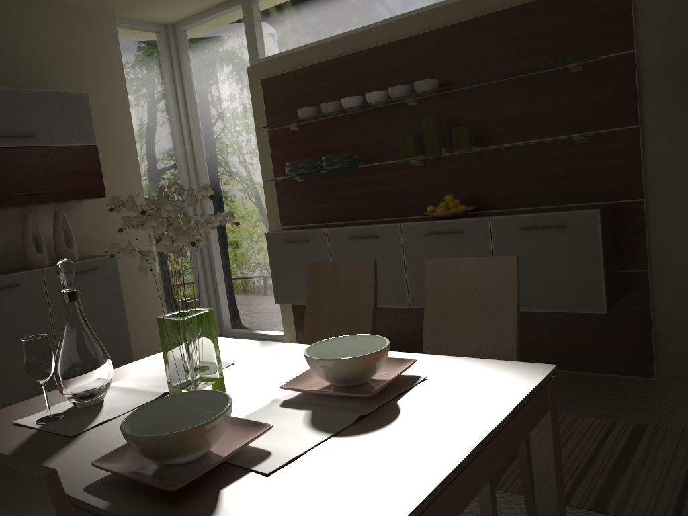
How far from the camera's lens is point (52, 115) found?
4.21 meters

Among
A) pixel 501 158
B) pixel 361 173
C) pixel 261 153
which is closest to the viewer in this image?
pixel 501 158

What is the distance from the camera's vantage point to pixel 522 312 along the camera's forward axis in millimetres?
3859

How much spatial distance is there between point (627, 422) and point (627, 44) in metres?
2.00

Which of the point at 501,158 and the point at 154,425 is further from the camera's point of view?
the point at 501,158

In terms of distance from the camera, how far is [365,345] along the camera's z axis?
1.69 metres

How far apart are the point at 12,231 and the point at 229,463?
3805 millimetres

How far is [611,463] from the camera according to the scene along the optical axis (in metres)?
2.57

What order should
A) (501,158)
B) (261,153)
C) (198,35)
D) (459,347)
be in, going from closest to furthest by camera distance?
(459,347)
(501,158)
(261,153)
(198,35)

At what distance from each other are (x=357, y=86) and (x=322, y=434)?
3.41m

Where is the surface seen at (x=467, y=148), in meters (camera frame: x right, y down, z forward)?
(0.77, -0.67, 3.68)

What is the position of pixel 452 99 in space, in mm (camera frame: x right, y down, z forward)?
(709, -1034, 3893)

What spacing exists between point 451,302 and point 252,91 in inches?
134

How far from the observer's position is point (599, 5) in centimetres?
329

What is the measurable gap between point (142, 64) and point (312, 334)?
152 inches

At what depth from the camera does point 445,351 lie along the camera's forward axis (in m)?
2.16

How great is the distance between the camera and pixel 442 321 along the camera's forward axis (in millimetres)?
2183

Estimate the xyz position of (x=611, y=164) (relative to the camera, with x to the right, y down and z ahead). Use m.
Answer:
(1.52, -0.53, 3.39)

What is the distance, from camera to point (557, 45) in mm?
3452

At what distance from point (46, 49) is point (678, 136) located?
438cm

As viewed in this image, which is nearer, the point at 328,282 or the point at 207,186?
the point at 207,186

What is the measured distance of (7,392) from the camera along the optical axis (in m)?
3.93

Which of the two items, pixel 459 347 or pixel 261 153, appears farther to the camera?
pixel 261 153
